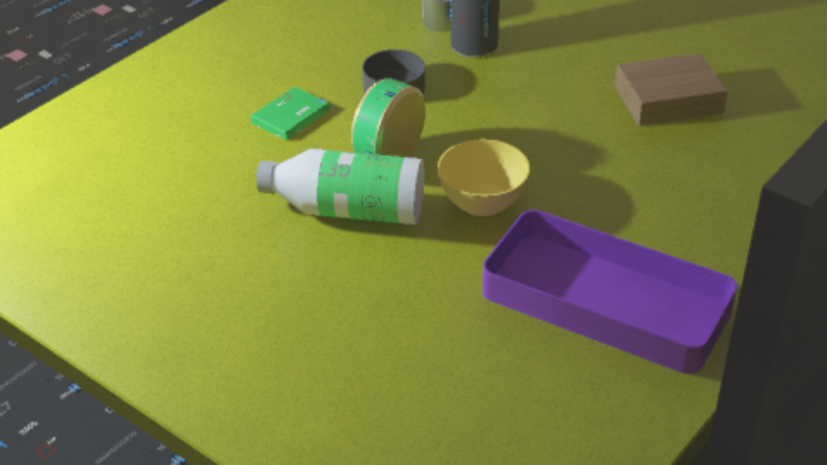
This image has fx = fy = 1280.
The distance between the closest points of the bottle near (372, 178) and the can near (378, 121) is 0.4 in.
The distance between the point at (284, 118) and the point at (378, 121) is 5.7 in.
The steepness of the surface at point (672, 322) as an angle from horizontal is 0°.
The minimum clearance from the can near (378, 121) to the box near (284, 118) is 3.2 in.
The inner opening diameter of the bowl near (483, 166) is 3.2 in.
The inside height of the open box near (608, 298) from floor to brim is 1.2 in.
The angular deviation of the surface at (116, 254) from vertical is 90°.
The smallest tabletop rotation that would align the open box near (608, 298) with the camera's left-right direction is 30°.
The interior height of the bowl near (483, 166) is 1.5 in.
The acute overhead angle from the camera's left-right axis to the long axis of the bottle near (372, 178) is 10°.
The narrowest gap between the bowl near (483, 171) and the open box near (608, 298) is 0.9 in.
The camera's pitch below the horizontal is 41°.
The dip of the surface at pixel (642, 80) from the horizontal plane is 0°.
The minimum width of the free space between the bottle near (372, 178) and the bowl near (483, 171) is 0.5 in.
